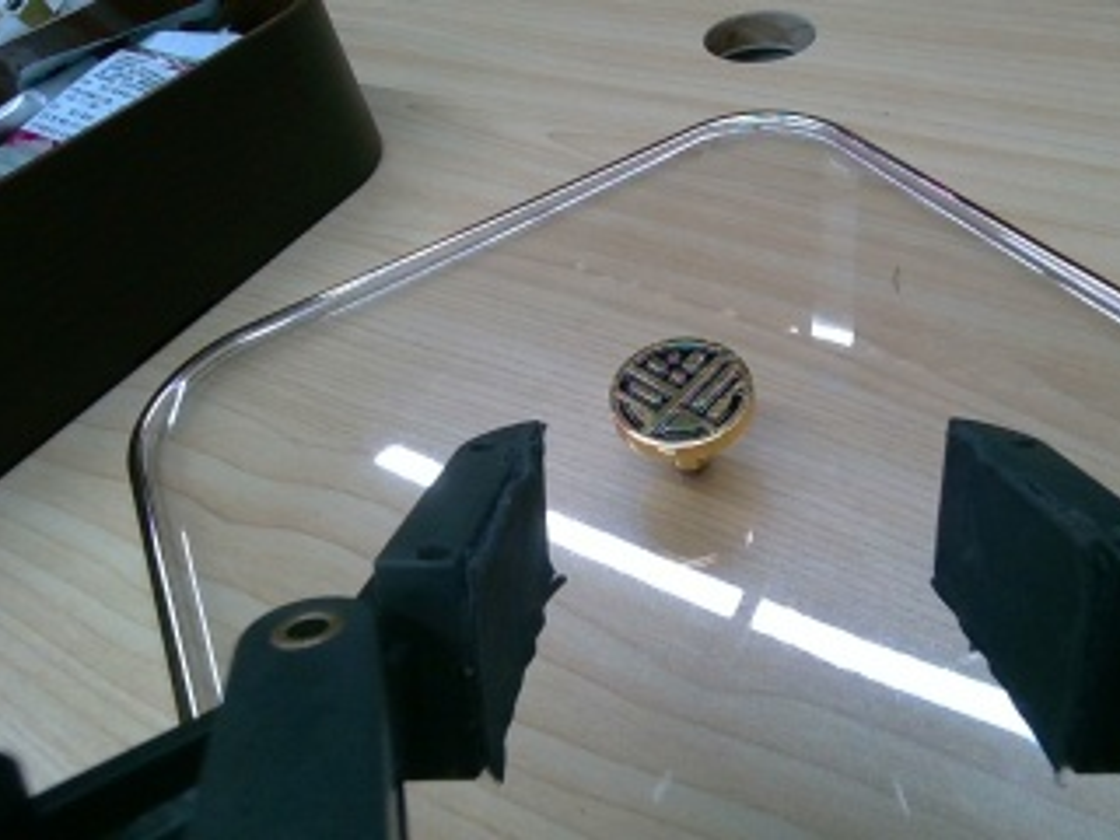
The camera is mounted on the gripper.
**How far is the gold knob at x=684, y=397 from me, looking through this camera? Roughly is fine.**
About 17 centimetres.

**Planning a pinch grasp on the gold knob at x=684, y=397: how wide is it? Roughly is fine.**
Around 3 centimetres across.

